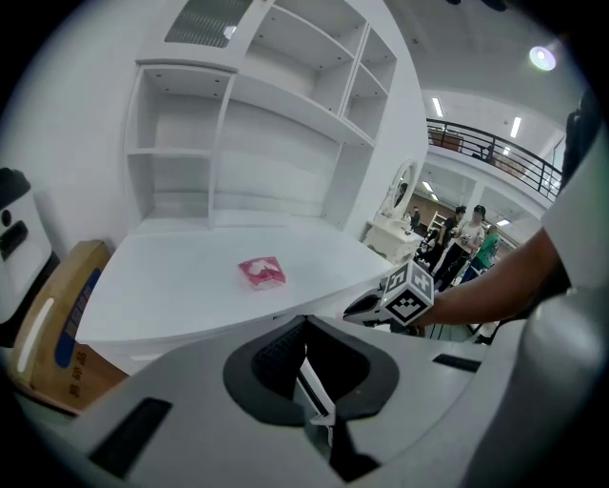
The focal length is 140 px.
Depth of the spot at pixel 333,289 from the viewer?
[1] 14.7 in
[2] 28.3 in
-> 1
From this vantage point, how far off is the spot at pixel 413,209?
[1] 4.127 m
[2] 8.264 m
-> 1
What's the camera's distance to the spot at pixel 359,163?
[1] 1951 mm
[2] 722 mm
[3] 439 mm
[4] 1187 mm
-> 2
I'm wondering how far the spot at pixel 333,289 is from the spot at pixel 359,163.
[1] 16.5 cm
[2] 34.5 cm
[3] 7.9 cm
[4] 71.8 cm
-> 4
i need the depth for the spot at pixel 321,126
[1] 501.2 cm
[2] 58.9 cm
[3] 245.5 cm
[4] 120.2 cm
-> 2
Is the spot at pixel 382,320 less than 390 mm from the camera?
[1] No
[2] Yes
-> 2
